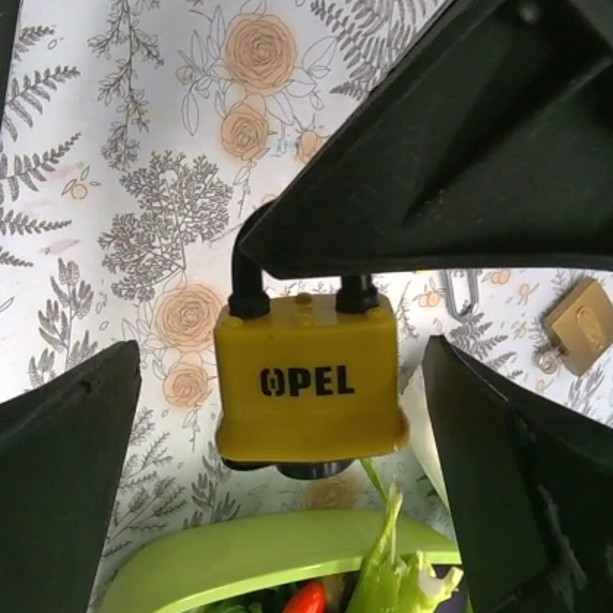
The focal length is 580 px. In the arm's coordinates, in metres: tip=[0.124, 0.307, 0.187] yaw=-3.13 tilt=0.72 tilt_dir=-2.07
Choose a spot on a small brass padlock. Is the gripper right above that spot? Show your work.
Small brass padlock: pixel (584, 324)
Spot straight below the gripper: (281, 352)
Error right in the image: about 0.306 m
Error up in the image: about -0.087 m, ignoring height (the point only appears above the landing spot because of the viewpoint)
Image right, in the arm's axes = (cos(yaw), sin(yaw)) = (cos(-3.13), sin(-3.13)) = (-1.000, -0.012)
Image up, in the arm's axes = (-sin(yaw), cos(yaw)) = (0.012, -1.000)
Move = error right * image right + error up * image up = 0.306 * (-1.000, -0.012) + (-0.087) * (0.012, -1.000) = (-0.307, 0.083) m
New position = tip + move = (0.124, 0.307) + (-0.307, 0.083) = (-0.183, 0.390) m
Distance to move = sqrt((-0.307)^2 + 0.083^2) = 0.318 m
Lined up (within 0.02 m)? 0.318 >= 0.02, so no
